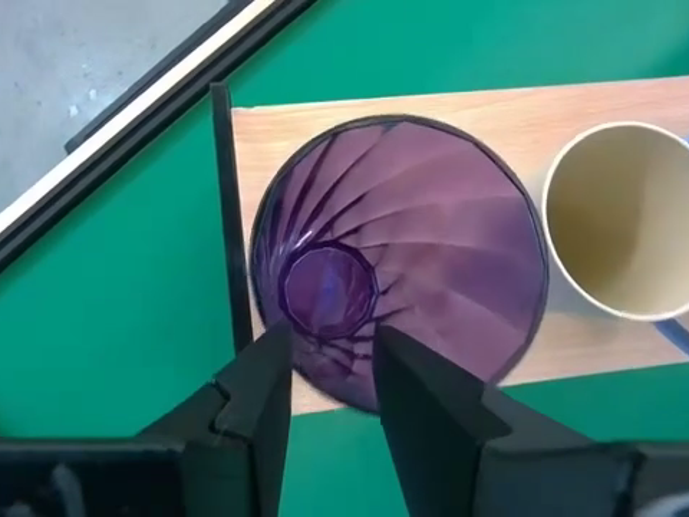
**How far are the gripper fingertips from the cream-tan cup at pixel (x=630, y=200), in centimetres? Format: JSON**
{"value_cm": 17.9}

